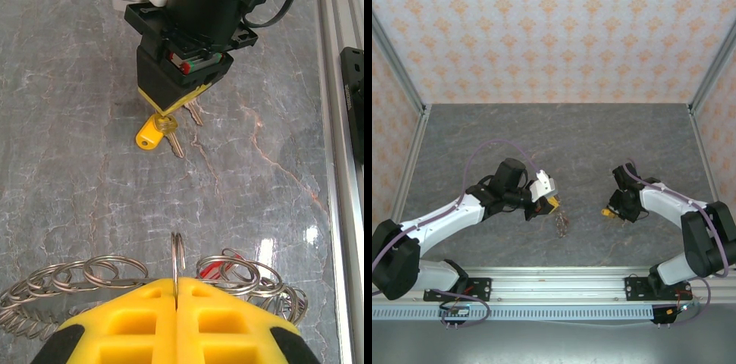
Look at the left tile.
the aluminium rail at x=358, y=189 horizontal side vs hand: right
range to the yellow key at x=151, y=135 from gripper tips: 8.3 inches
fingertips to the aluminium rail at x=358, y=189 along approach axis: 8.0 inches
